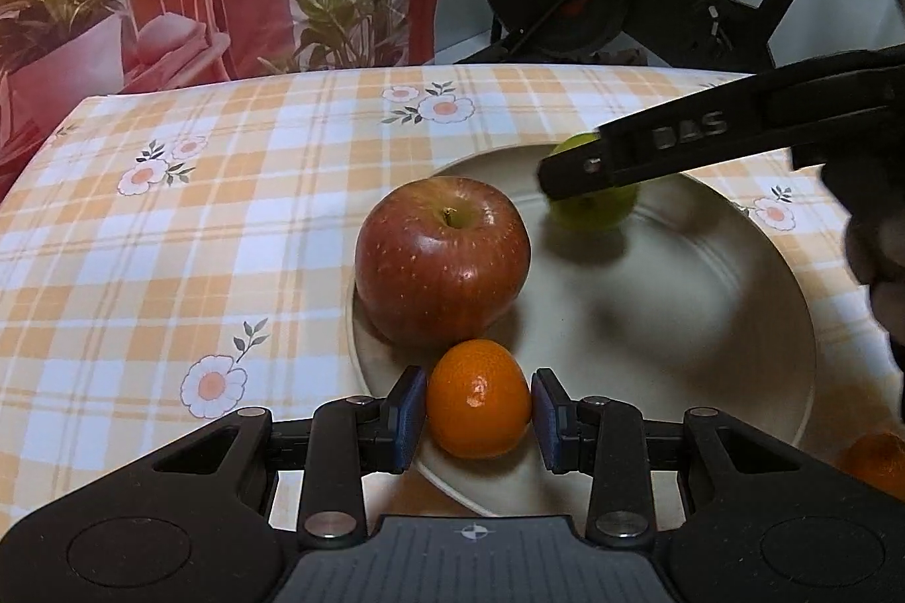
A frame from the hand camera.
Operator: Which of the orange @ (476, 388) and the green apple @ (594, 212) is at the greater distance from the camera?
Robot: The green apple
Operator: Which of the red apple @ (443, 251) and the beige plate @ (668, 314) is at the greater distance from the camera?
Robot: The beige plate
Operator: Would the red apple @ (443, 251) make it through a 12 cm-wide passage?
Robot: Yes
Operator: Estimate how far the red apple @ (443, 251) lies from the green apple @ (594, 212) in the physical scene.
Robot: 0.082 m
